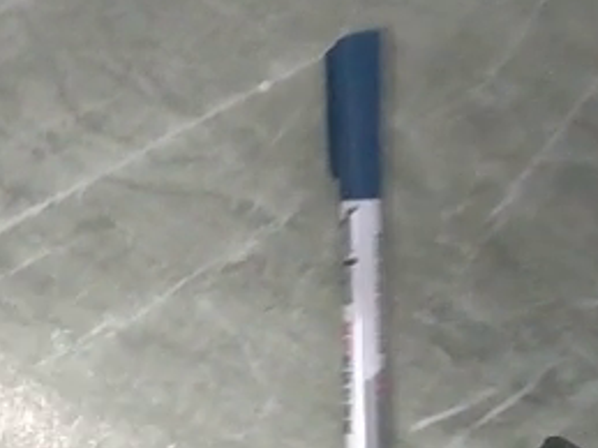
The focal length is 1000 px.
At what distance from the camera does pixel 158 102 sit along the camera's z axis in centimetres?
27.0

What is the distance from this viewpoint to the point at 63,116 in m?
0.272

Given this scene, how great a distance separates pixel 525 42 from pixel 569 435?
0.337 ft

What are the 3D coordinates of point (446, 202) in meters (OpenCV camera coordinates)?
(0.038, -0.005, 0.263)

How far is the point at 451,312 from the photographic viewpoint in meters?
0.264

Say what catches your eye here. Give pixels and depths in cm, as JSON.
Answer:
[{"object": "blue-capped marker", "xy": [359, 301], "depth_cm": 26.4}]

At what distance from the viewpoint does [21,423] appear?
275 mm

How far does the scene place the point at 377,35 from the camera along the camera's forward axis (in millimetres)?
258

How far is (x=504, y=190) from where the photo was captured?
0.859 ft

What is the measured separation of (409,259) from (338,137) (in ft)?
0.122

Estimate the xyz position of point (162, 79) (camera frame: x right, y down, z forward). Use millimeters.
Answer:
(-36, -38, 270)

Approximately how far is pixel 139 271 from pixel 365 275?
6.1 centimetres

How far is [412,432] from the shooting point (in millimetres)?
265

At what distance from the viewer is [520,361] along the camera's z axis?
26.2cm

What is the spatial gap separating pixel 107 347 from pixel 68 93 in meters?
0.069
